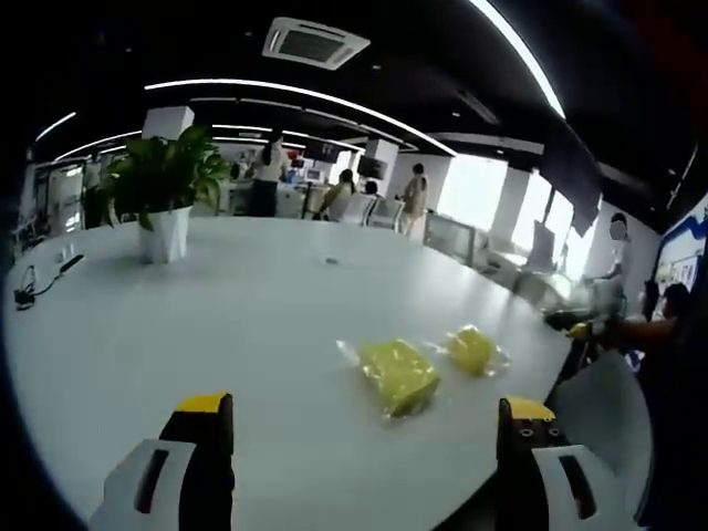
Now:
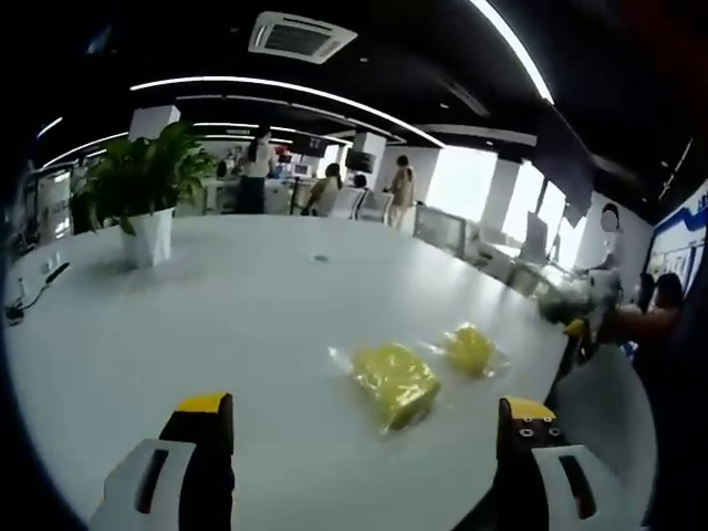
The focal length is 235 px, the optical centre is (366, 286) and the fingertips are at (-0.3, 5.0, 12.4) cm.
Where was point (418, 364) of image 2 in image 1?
[421, 359]
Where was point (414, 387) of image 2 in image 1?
[415, 379]
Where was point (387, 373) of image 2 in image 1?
[390, 364]
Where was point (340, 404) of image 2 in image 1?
[344, 397]
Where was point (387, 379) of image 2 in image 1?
[390, 370]
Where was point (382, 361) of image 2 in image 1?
[386, 354]
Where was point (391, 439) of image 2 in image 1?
[392, 428]
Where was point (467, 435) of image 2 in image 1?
[465, 428]
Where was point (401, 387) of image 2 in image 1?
[403, 379]
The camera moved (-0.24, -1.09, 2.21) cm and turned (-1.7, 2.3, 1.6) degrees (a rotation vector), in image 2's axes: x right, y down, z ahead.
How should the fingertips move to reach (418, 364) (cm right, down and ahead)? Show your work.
Match in image 1: (421, 359)
Lens distortion: small
Corrected for the turn = (421, 359) rotated by (1.7, -2.3, -1.6) degrees = (413, 349)
Shift in y = 349 - 364 = -15 px
Pixels from centre = 349 - 286 = 63 px
Depth = (focal length * move down - pixels from centre * move ahead) / shift = (235 * (-1.09) - 63 * 2.21) / (-15) = (-256.15 - 139.23) / (-15) = -395.38 / (-15) = 26.4 cm
Right of the camera ~ 6.2 cm
Down from the camera ~ 9.3 cm
From the fingertips = (right, down, depth) - fingertips = (6.2, 9.3, 26.4) - (-0.3, 5.0, 12.4) = (6.5, 4.3, 14.0) cm
If I closed now, would that point be between the fingertips? no
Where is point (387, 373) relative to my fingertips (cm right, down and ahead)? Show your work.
Match in image 1: (390, 364)
Lens distortion: small
Corrected for the turn = (390, 364) rotated by (1.7, -2.3, -1.6) degrees = (382, 356)
Shift in y = 356 - 373 = -17 px
Pixels from centre = 356 - 286 = 70 px
Depth = (focal length * move down - pixels from centre * move ahead) / shift = (235 * (-1.09) - 70 * 2.21) / (-17) = (-256.15 - 154.7) / (-17) = -410.85 / (-17) = 24.2 cm
Right of the camera ~ 2.3 cm
Down from the camera ~ 9.4 cm
From the fingertips = (right, down, depth) - fingertips = (2.3, 9.4, 24.2) - (-0.3, 5.0, 12.4) = (2.6, 4.4, 11.8) cm
If I closed now, would that point be between the fingertips? no
